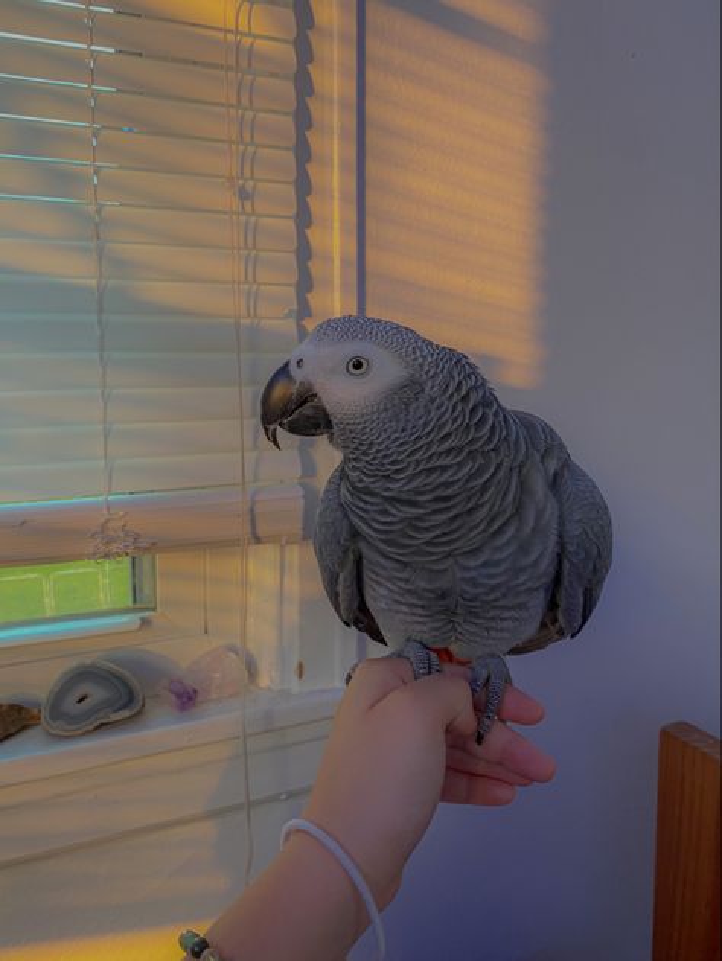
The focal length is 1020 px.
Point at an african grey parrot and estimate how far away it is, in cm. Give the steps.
Position in the image: (440, 501)
Edge pixels: (316, 328), (544, 644)
Span in pixels = √((544 − 316)² + (644 − 328)²) = 390 px
True span ≈ 19.7 cm
Distance = focal length × true span / span in pixels = 1020 × 19.7 / 390 = 51.5 cm
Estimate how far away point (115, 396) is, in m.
0.57
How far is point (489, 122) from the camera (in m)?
0.65
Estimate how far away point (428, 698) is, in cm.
51.3
